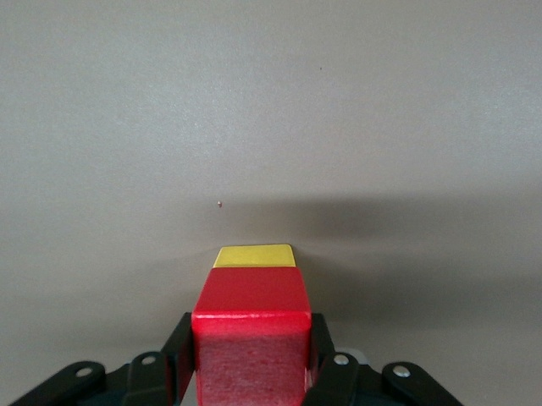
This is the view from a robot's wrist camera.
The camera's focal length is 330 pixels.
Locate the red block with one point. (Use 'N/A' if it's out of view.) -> (251, 315)
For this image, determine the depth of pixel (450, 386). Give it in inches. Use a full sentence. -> Along the camera's viewing axis, pixel (450, 386) is 10 inches out.
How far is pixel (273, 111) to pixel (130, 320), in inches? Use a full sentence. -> A string stretched from pixel (273, 111) to pixel (130, 320) would measure 7 inches.
